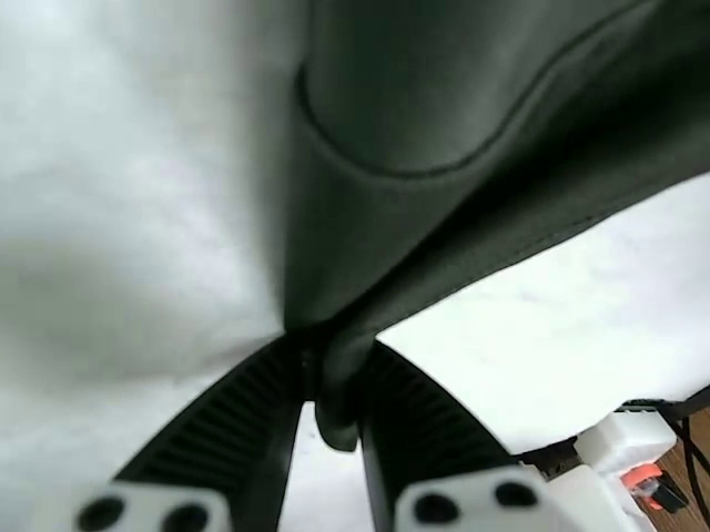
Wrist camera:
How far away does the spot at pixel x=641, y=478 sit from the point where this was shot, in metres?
0.253
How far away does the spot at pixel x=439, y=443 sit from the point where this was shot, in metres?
0.090
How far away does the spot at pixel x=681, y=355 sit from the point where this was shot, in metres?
0.198
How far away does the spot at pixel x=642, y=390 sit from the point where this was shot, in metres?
0.215
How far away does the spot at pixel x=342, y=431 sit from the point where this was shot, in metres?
0.125
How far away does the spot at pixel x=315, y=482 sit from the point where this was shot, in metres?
0.173
